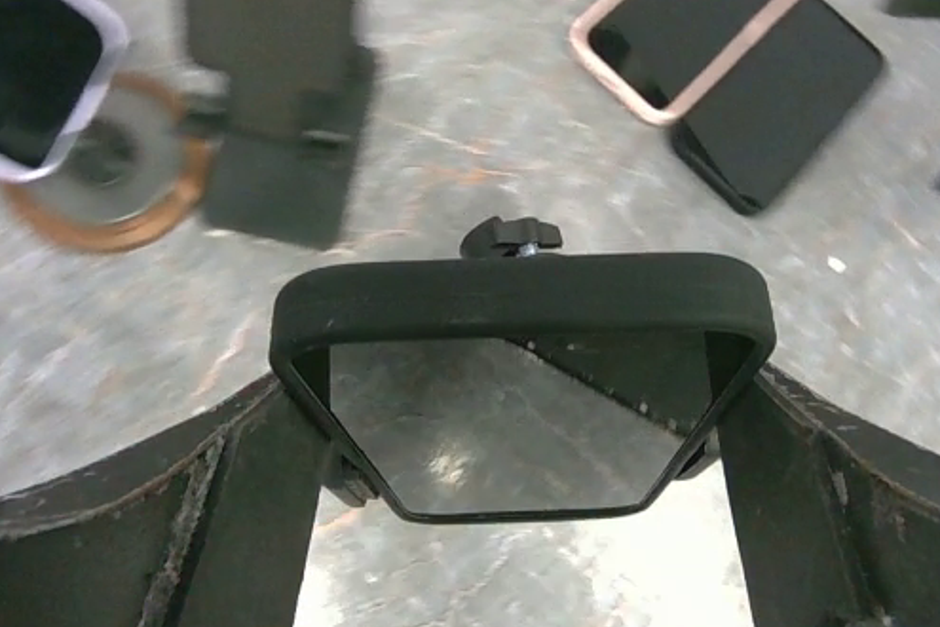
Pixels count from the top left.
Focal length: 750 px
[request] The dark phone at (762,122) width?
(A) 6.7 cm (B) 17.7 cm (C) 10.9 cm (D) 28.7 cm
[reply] A
